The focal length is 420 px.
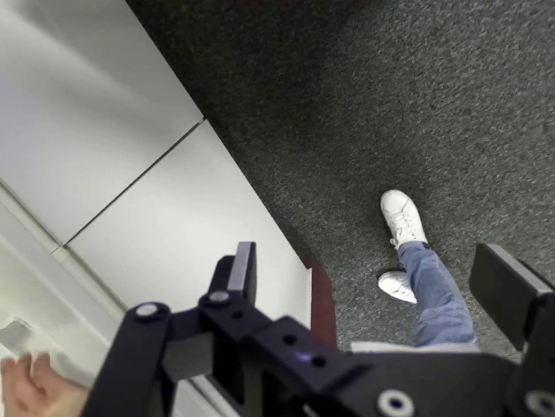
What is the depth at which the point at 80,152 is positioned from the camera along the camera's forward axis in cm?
67.8

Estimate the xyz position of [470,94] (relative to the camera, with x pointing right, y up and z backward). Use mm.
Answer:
(574, 338, -1247)

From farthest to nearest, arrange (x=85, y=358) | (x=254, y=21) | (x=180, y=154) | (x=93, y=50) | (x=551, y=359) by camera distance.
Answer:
(x=254, y=21) → (x=180, y=154) → (x=93, y=50) → (x=85, y=358) → (x=551, y=359)

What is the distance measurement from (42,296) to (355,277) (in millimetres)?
1245

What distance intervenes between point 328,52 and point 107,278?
3.041 ft

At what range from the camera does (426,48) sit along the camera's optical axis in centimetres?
120.1

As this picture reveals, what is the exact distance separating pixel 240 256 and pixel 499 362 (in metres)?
0.086

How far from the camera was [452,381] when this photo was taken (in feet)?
0.287

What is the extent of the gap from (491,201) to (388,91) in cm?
52.5

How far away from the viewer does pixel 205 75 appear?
1.289 metres

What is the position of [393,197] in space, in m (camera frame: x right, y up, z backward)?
(0.390, 0.038, -1.411)

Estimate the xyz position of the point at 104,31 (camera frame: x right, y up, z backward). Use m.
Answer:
(-0.386, 0.395, -0.962)

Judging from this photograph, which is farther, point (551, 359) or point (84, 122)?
point (84, 122)

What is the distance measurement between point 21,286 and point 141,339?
479 mm

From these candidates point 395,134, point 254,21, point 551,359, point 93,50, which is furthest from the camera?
point 395,134

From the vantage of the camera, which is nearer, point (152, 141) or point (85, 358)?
point (85, 358)

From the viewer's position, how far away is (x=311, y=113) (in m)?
1.321

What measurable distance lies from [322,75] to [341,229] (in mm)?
542

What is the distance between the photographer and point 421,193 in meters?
1.420

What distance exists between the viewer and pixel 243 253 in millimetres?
151

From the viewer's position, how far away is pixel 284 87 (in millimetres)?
1291

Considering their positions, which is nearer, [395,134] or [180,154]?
[180,154]

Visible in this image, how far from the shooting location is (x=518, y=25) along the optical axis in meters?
1.142
